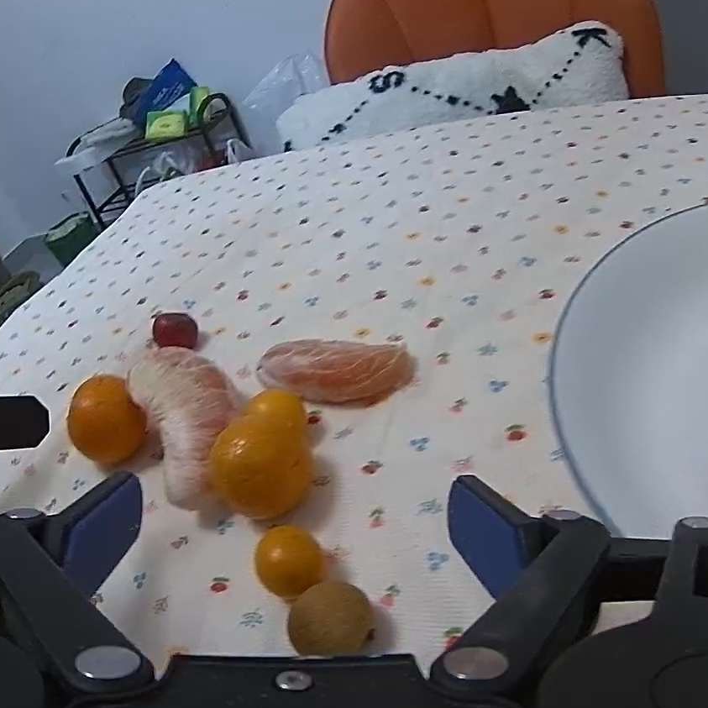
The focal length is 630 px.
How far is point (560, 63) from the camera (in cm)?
71.2
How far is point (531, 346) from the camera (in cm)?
26.2
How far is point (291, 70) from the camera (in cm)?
169.6
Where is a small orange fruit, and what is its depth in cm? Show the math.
Location: (105, 424)
Endpoints: (81, 383), (126, 459)
Size in pixels = sqrt((126 - 81)**2 + (459 - 383)**2) = 88 px
Actual size ~ 4.2 cm
Distance = focal length * actual size / size in pixels = 630 * 4.2 / 88 = 30.1 cm
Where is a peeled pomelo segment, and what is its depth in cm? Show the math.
Location: (328, 371)
Endpoints: (257, 367), (411, 376)
Size in pixels = sqrt((411 - 257)**2 + (376 - 367)**2) = 154 px
Actual size ~ 7.1 cm
Distance = focal length * actual size / size in pixels = 630 * 7.1 / 154 = 29.0 cm
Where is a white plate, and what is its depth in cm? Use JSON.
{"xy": [674, 359], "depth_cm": 21.2}
